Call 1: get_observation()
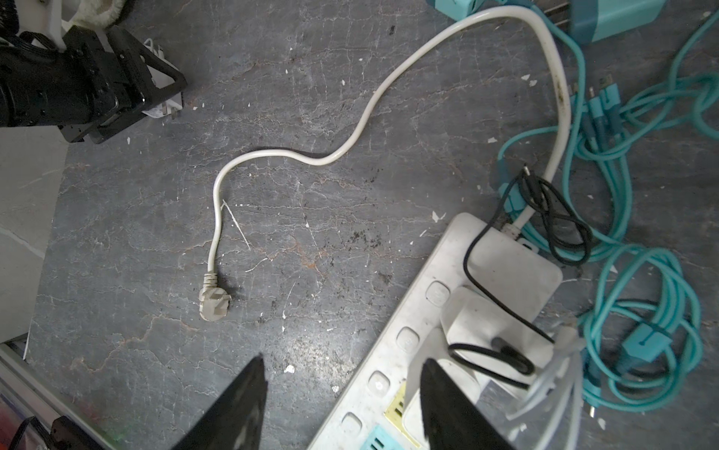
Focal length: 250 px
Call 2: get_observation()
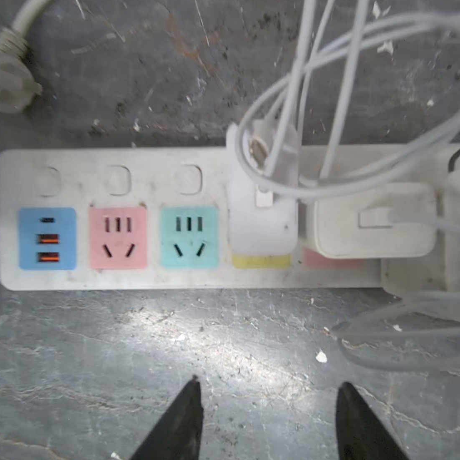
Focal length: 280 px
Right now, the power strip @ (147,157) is 13.4 centimetres from the gripper tips.
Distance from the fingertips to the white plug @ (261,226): 5.6 centimetres.
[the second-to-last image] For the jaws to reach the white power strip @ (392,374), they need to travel 4.0 centimetres to the right, 10.3 centimetres down and 6.7 centimetres forward.
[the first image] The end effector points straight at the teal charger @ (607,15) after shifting 18.3 centimetres to the right and 12.9 centimetres up.
